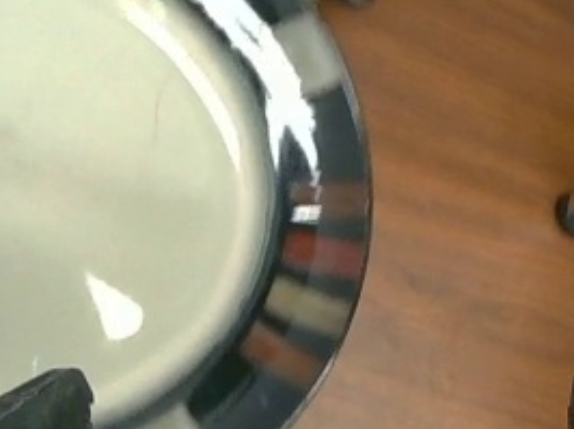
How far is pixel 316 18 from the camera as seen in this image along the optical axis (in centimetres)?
29.3

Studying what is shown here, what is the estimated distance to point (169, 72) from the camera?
0.942ft

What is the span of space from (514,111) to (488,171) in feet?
0.120

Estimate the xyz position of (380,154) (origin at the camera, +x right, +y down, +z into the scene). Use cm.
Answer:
(4.0, -2.6, 35.8)

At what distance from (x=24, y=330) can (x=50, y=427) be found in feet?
0.419

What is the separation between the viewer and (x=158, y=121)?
0.283m

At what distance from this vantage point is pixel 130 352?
0.861 feet

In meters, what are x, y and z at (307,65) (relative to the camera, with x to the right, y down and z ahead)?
(0.008, -0.051, 0.291)

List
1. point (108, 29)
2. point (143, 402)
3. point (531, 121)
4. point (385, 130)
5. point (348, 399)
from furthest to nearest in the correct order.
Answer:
1. point (531, 121)
2. point (385, 130)
3. point (348, 399)
4. point (108, 29)
5. point (143, 402)

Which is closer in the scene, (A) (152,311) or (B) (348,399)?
(A) (152,311)

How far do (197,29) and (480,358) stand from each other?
17.9 centimetres

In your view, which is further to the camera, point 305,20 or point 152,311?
point 305,20

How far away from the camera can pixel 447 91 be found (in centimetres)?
37.9

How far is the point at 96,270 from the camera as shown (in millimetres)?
265

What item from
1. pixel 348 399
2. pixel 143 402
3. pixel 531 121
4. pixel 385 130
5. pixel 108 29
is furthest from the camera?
pixel 531 121

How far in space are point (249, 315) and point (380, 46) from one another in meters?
0.154

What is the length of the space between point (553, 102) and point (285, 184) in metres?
0.181

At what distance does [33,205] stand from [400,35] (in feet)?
0.613

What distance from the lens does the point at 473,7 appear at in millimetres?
397

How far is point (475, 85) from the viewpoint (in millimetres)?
386

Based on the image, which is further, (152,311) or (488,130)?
(488,130)

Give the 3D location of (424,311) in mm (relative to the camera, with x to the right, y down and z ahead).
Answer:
(58, 41, 348)

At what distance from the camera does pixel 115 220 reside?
27.1 centimetres
